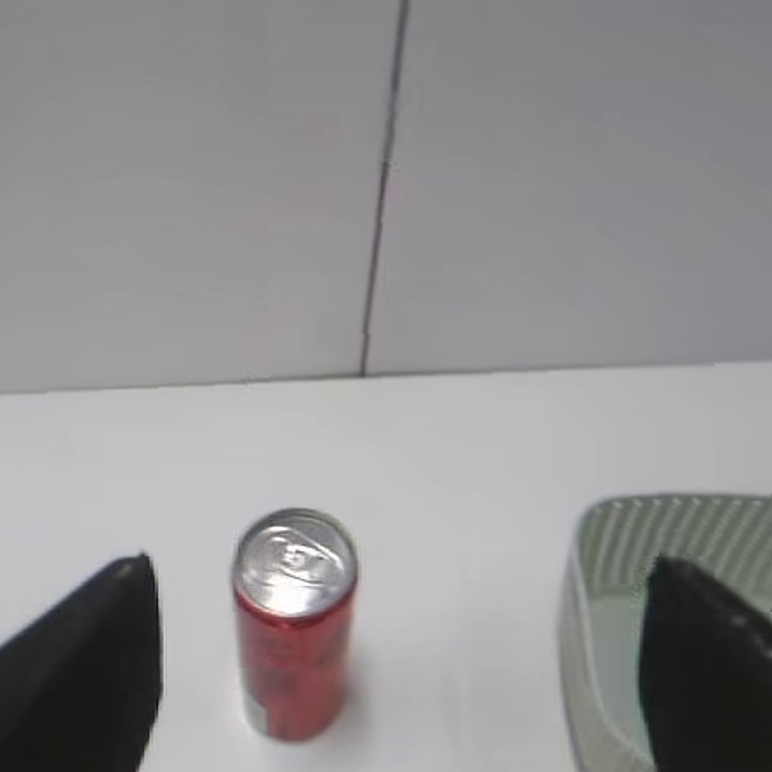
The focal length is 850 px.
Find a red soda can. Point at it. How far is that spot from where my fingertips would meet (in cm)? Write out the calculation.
Where the fingertips would meet: at (401, 624), depth: about 12.0 cm
Red soda can: at (296, 623), depth: about 36.0 cm
Ahead = object depth - fingertip depth = 36.0 - 12.0 = 24.0 cm
Right of the fingertips: about -4.0 cm
Down from the fingertips: about 6.4 cm
Straight-line distance = sqrt(ahead^2 + right^2 + down^2) = sqrt(24.0^2 + (-4.0)^2 + 6.4^2) = 25.2 cm
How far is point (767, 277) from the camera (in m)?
0.673
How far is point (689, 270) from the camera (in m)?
0.657
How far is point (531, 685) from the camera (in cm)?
49.3
